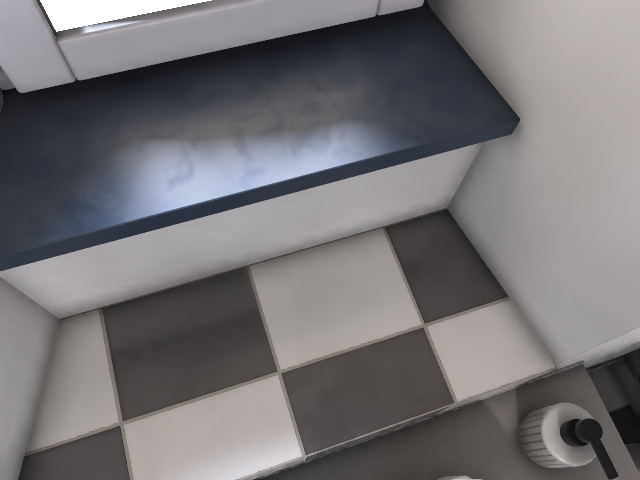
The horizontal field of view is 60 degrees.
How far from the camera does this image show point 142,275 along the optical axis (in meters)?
0.67

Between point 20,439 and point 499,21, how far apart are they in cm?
67.8

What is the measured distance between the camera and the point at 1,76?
0.53 m

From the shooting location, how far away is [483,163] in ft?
2.16

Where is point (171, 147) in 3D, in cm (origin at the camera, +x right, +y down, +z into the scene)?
(-14.3, -8.9, 53.1)

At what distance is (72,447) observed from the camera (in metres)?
0.64

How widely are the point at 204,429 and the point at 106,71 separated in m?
0.41

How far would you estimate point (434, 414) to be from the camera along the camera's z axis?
0.80 metres

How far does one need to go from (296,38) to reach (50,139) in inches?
10.63

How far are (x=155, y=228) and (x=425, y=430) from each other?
50.7 cm

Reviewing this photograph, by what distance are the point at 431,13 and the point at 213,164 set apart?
30.4 centimetres

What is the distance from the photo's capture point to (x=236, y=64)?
1.887 ft

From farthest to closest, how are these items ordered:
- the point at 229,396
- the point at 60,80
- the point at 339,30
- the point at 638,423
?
the point at 638,423, the point at 229,396, the point at 339,30, the point at 60,80

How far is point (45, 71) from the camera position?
50.7 centimetres

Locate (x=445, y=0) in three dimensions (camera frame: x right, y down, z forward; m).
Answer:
(0.134, -0.256, 0.591)

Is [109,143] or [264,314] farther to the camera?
[264,314]

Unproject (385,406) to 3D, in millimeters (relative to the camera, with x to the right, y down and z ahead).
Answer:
(80, 204, 676)

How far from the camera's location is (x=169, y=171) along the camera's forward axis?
0.52 m

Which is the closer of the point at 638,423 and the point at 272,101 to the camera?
the point at 272,101

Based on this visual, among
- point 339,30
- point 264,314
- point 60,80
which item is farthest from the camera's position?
point 264,314

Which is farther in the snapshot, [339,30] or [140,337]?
[140,337]

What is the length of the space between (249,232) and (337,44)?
0.767 feet

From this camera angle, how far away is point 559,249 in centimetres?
59.9
